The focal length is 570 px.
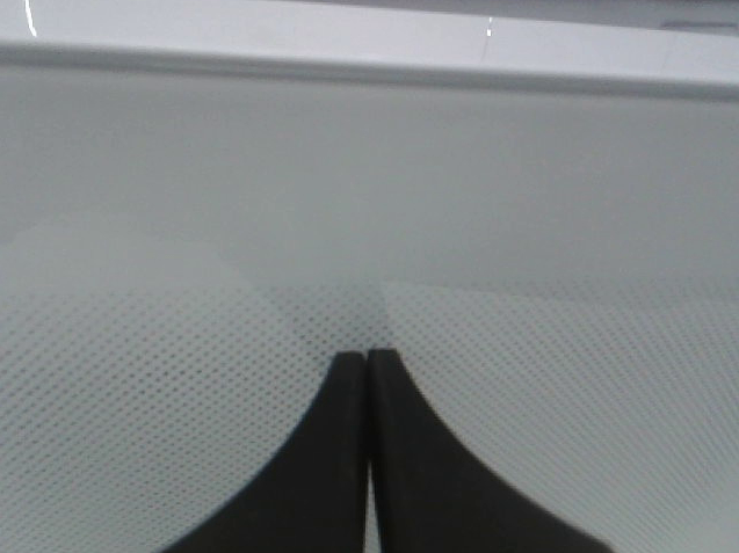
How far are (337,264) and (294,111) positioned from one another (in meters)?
0.03

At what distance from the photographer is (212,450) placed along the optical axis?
0.421 ft

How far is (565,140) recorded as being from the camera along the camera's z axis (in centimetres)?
12.0

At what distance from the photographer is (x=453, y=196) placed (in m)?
0.12

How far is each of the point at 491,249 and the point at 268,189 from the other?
1.94 inches

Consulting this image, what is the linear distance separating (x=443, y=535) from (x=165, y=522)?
93mm

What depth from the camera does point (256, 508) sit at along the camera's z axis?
0.227 ft

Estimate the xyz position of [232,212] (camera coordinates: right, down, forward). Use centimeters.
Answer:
(-2.7, -1.3, 11.3)

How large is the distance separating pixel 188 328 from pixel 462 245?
60 millimetres

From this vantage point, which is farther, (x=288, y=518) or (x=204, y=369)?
(x=204, y=369)

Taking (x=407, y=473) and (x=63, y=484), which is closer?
(x=407, y=473)

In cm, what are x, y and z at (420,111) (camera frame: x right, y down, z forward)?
(1.0, -3.3, 11.3)

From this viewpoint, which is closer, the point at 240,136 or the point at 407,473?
the point at 407,473

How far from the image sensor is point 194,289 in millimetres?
116

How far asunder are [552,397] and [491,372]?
0.02m

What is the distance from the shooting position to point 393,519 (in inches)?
2.61

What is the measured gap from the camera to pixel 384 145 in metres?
0.11

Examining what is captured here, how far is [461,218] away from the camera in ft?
0.40

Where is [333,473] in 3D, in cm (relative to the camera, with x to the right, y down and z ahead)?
(-0.5, 2.6, 7.7)

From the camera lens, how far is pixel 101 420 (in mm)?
122

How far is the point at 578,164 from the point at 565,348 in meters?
0.04
